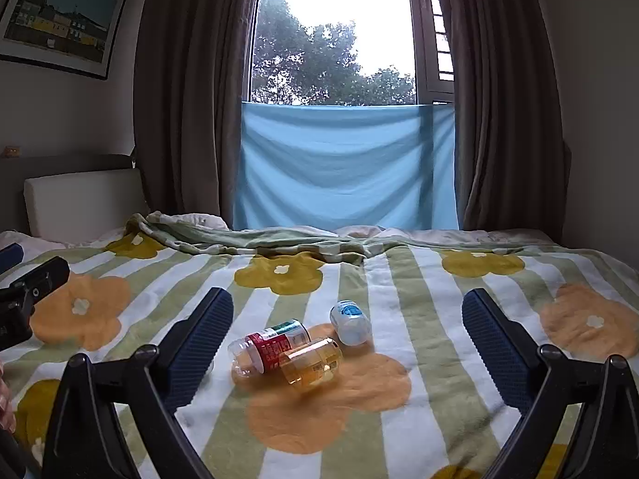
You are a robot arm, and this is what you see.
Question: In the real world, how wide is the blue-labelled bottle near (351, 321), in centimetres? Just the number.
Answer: 5.5

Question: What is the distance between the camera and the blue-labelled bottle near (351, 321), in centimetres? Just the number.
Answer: 44.2

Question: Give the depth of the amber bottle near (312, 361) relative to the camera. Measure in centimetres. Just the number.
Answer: 34.6

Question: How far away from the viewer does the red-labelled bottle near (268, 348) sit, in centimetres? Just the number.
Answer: 36.3

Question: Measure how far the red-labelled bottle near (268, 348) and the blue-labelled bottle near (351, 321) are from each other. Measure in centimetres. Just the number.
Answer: 14.4

